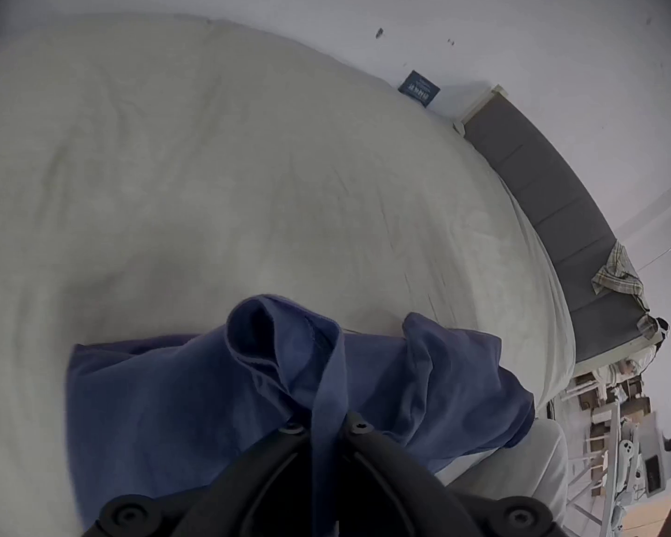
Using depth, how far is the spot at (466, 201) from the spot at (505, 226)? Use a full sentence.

The Euclidean distance from the spot at (466, 201) to the spot at (505, 226) measures 19.9 centimetres.

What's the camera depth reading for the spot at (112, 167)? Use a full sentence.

The spot at (112, 167) has a depth from the camera of 18.2 centimetres.

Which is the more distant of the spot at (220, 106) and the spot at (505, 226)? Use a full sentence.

Between the spot at (220, 106) and the spot at (505, 226), the more distant from the lens is the spot at (505, 226).

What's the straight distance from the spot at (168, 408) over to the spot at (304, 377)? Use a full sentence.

The estimated distance from the spot at (304, 377) to the spot at (168, 408) is 7.8 centimetres.

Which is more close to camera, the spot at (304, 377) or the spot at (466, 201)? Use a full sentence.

Between the spot at (304, 377) and the spot at (466, 201), the one closer to the camera is the spot at (304, 377).

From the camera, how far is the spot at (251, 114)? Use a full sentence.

The spot at (251, 114) has a depth from the camera of 32.3 centimetres.

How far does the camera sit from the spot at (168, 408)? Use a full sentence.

The camera is separated from the spot at (168, 408) by 10.8 centimetres.

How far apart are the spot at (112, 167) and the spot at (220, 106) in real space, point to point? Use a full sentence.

Between the spot at (112, 167) and the spot at (220, 106), the distance is 17.8 centimetres.

